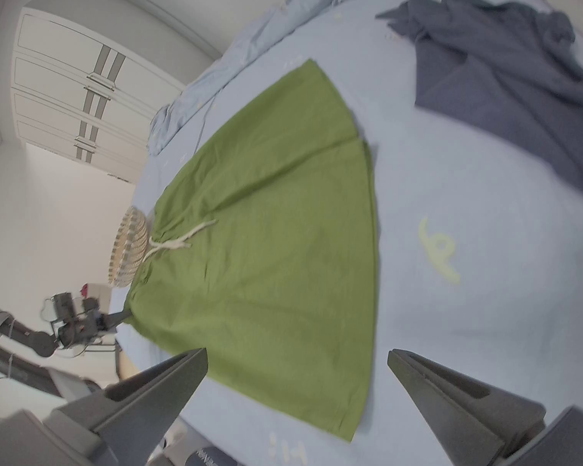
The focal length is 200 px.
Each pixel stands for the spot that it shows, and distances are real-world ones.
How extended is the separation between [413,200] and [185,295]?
31.8cm

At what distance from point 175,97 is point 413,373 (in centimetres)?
166.7

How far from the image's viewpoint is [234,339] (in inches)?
7.52

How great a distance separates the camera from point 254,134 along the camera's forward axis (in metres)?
0.314

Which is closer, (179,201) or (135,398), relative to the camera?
(135,398)

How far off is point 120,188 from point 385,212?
283.0cm

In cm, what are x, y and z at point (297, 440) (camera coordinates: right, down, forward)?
(0.5, 19.1, 12.5)

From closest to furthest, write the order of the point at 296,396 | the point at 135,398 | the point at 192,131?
the point at 135,398 < the point at 296,396 < the point at 192,131

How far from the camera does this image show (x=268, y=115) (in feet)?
1.030

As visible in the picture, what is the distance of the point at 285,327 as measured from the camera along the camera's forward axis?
16.5 centimetres

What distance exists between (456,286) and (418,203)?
0.227 feet

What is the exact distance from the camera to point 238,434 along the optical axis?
161 millimetres

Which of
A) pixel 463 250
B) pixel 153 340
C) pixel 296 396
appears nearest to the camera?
pixel 463 250

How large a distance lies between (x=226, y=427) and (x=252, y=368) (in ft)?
0.375

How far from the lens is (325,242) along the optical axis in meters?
0.174

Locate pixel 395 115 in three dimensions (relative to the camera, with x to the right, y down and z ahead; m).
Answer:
(0.106, -0.125, 0.178)

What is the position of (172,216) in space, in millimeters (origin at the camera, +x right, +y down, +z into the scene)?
(-249, -39, 381)

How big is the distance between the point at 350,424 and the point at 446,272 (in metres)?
0.132

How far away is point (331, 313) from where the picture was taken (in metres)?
0.149

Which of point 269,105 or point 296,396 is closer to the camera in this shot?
point 296,396

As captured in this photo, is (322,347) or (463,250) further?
(322,347)

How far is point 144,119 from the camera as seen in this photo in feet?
4.003

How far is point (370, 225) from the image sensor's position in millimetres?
153
